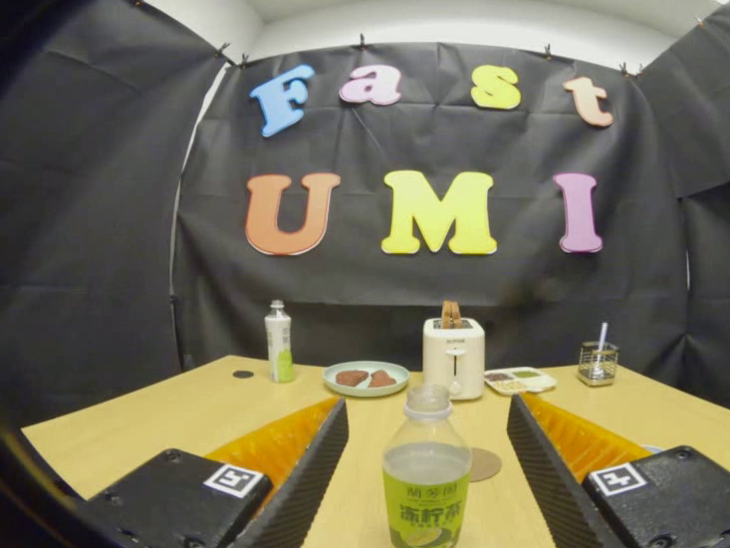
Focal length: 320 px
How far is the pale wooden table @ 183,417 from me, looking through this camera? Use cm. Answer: 41.6 centimetres
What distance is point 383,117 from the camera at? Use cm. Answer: 87.5 centimetres
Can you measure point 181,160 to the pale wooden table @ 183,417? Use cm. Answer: 90.9 centimetres
